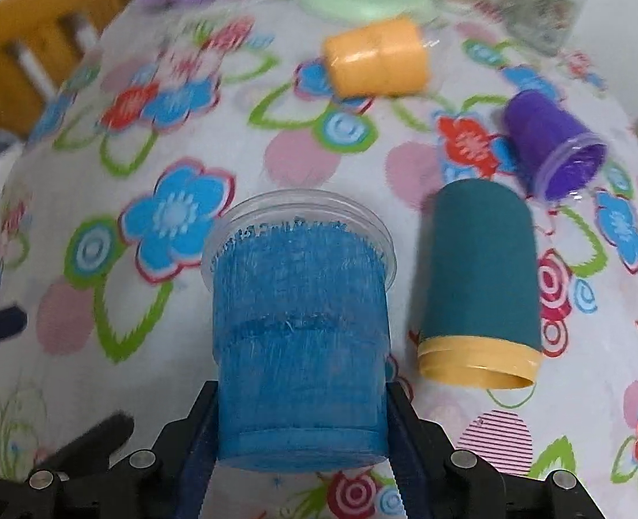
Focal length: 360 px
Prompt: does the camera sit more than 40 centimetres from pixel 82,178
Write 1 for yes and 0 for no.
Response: 0

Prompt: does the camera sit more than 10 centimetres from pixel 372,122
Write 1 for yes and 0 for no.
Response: 1

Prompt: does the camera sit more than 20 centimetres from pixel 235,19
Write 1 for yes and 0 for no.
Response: 1

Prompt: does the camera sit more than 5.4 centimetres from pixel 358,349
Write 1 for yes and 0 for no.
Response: 1

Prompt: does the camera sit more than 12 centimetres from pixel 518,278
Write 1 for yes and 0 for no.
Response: 1

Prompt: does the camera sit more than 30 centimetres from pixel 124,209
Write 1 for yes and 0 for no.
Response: 0

